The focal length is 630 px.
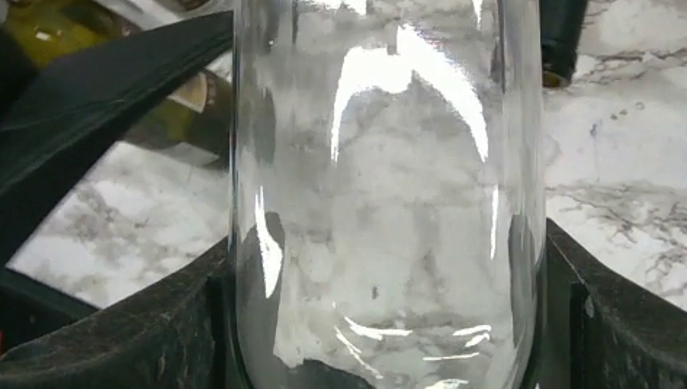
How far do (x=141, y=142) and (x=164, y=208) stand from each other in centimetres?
11.0

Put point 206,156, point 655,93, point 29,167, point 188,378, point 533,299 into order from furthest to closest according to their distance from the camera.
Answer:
point 206,156
point 655,93
point 29,167
point 533,299
point 188,378

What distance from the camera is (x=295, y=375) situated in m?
0.112

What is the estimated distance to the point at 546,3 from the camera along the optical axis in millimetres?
292

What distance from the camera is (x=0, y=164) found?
0.606 feet

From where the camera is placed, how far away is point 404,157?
10.9 cm

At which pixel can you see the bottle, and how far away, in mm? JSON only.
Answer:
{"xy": [389, 161], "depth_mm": 109}

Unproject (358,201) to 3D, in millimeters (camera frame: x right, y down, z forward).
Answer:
(3, 1, 110)

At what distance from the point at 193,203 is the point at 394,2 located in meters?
0.460

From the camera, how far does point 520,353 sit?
0.364 feet

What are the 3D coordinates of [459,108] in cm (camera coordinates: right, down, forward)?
(2.1, -1.5, 11.0)

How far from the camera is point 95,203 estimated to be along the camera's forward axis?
59.0 centimetres

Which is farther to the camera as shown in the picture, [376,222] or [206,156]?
[206,156]

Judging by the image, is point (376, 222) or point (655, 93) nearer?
point (376, 222)

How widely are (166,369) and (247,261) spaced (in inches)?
1.23

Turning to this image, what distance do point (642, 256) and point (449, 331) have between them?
34.4 cm

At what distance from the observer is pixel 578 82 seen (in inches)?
17.24

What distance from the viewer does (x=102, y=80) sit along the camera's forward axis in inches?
7.73
